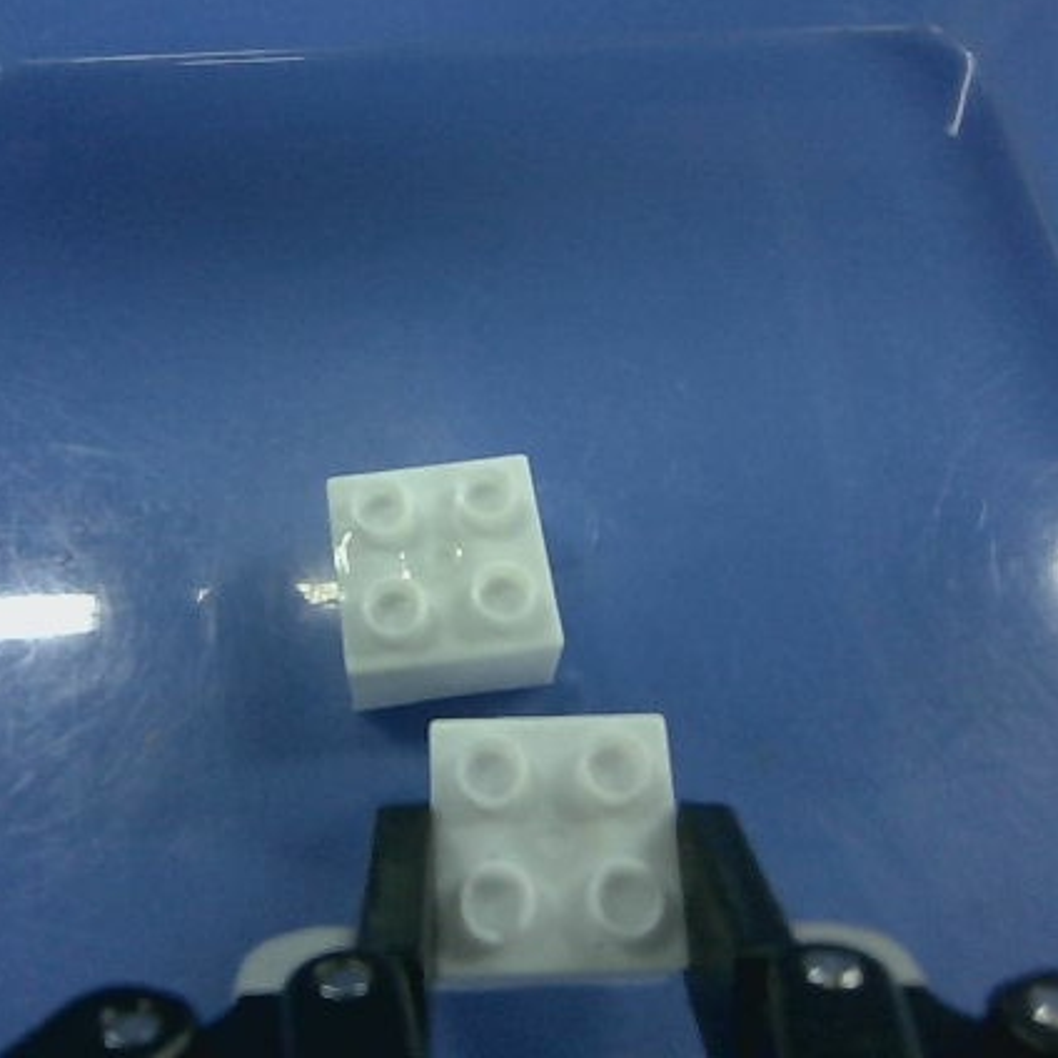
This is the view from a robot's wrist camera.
(1) Is the loose block located at [442, 582] narrow enough to fit between gripper fingers opened all the way to 8 centimeters? Format: JSON
Solution: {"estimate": true}
(2) Which is it in the photo: is the held block located at [555, 854] up or down from the loose block located at [442, 582]? Format: JSON
Solution: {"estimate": "down"}
